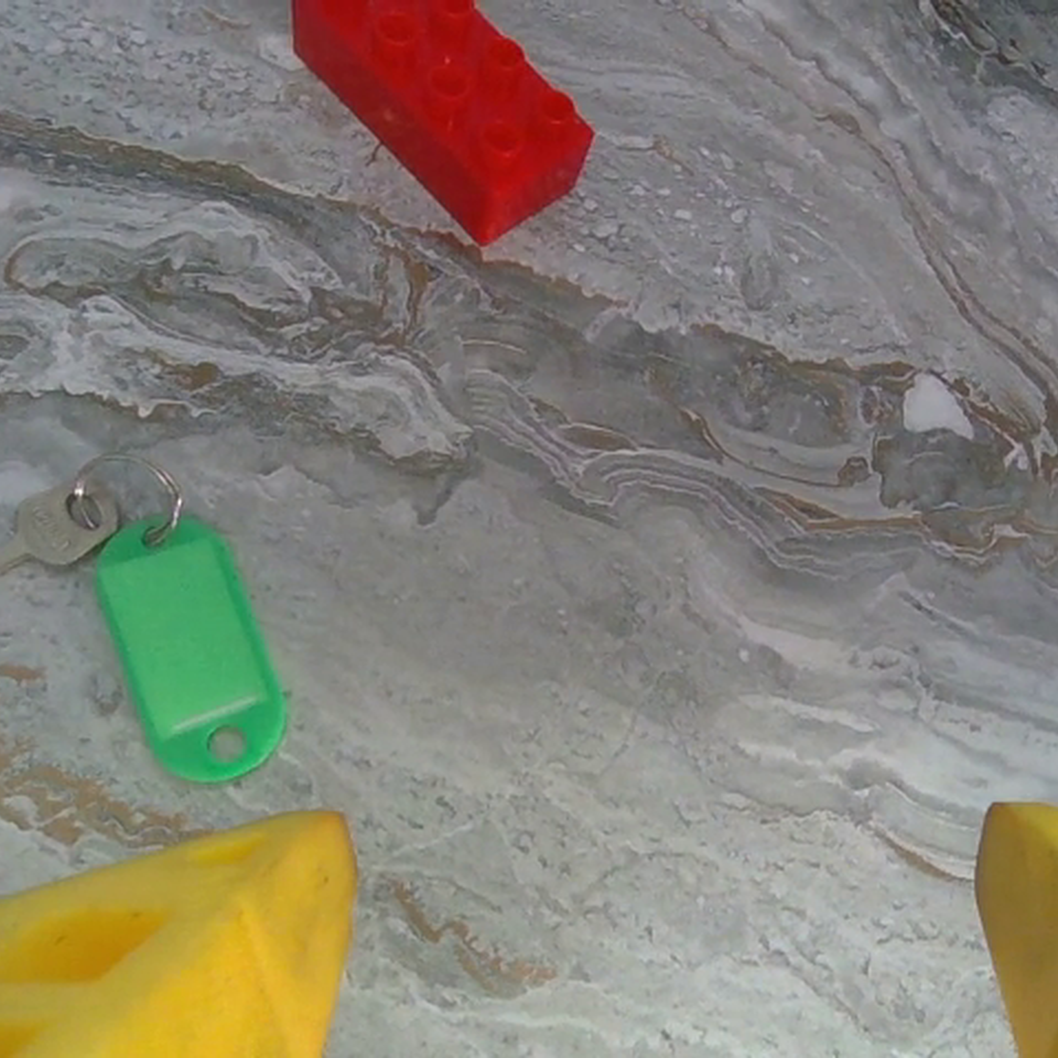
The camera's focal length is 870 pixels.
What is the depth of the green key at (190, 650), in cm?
15.7
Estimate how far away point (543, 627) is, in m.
0.175
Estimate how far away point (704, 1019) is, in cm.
16.3
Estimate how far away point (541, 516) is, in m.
0.182
